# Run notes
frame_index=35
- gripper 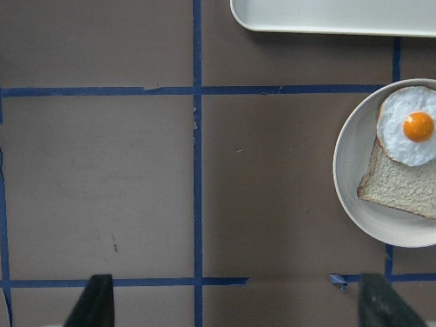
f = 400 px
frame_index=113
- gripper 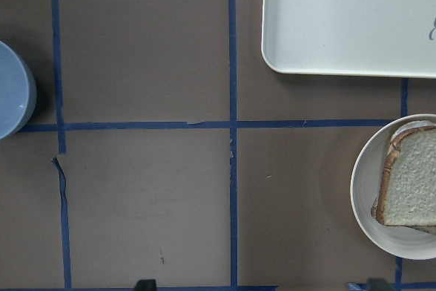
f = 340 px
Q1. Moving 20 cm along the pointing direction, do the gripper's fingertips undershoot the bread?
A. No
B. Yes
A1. B. Yes

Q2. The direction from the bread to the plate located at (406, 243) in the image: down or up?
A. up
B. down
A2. B. down

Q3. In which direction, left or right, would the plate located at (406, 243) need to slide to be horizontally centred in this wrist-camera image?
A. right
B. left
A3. B. left

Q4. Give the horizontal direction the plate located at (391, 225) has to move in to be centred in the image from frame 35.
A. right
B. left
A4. B. left

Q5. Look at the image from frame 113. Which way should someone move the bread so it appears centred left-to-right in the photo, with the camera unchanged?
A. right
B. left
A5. B. left

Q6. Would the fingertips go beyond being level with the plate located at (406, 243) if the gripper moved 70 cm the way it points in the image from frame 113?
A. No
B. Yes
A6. B. Yes

